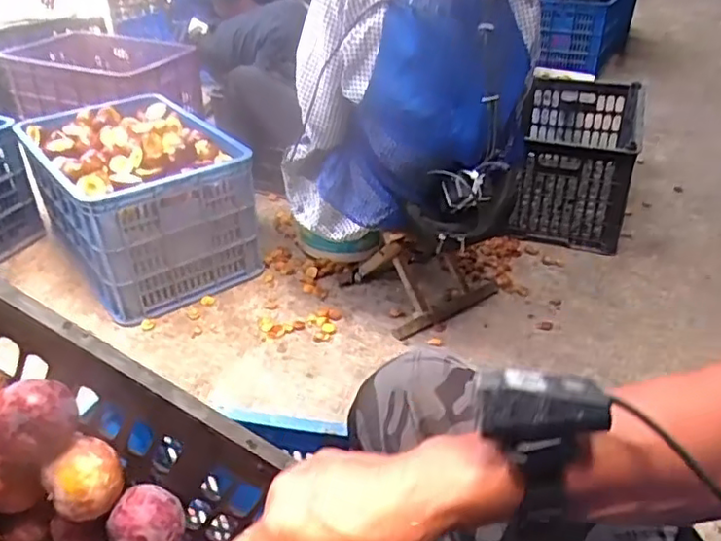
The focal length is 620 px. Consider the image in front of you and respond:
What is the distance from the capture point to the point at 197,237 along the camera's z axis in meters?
1.393

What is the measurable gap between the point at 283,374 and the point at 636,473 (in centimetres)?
95.6

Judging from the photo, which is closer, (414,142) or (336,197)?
(414,142)

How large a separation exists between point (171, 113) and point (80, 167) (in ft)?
1.181

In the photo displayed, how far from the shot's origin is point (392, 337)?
4.349 feet

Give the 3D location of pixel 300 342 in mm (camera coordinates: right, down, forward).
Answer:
(-127, 152, 1310)

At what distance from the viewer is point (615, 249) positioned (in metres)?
1.626

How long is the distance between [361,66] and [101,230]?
0.617m

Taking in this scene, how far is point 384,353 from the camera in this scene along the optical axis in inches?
50.55

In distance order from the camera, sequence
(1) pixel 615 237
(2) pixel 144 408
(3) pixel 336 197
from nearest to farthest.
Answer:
(2) pixel 144 408 → (3) pixel 336 197 → (1) pixel 615 237

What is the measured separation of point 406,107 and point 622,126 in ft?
4.039

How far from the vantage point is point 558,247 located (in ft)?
5.333

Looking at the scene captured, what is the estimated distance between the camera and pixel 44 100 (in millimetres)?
2015

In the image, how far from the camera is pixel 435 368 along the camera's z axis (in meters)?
0.514

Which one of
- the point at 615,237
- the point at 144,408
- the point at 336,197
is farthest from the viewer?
the point at 615,237

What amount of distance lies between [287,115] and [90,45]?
1.288 metres

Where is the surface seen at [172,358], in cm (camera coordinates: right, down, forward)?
(-38.3, 18.0, 127.5)

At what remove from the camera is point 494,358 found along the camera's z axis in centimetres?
126.1

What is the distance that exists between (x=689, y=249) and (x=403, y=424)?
1439 millimetres

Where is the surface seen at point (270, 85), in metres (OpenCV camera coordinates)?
(-0.210, -0.431, 1.442)

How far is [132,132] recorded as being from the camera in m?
1.460

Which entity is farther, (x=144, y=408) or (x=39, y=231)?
(x=39, y=231)

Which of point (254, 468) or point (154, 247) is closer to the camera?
point (254, 468)
